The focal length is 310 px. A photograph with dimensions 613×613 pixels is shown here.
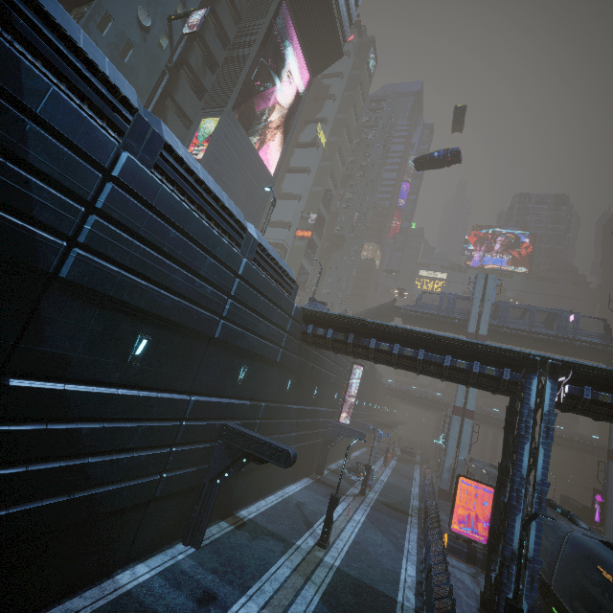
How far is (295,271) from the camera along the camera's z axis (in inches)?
2174

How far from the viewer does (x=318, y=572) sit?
13688 mm

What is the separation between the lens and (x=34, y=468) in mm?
7250

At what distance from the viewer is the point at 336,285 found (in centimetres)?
7088

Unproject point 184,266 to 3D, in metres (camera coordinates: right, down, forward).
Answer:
(-4.12, -1.34, 10.34)

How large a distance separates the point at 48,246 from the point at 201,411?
8.04 meters

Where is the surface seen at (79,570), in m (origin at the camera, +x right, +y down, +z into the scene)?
(-6.66, 7.76, 9.02)

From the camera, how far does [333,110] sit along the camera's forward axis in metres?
63.5

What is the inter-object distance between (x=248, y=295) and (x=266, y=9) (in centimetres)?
3078

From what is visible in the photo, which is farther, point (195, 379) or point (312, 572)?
point (312, 572)

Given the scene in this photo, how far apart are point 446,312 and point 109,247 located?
40217 millimetres

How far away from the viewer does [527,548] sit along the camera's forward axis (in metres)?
13.0

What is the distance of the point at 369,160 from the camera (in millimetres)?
79375

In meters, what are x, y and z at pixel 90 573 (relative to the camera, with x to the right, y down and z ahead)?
(-6.59, 8.14, 9.35)

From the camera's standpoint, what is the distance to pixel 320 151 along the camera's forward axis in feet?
201

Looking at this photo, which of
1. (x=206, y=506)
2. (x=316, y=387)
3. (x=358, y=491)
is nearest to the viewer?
(x=206, y=506)

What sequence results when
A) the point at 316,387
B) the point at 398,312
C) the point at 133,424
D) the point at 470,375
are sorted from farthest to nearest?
the point at 398,312, the point at 316,387, the point at 470,375, the point at 133,424

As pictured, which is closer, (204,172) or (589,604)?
(204,172)

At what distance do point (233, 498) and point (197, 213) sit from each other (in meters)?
14.6

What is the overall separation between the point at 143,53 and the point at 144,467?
81.0 feet

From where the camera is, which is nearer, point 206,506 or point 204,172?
point 204,172

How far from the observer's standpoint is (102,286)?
794 centimetres

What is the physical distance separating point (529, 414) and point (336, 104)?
6890 centimetres
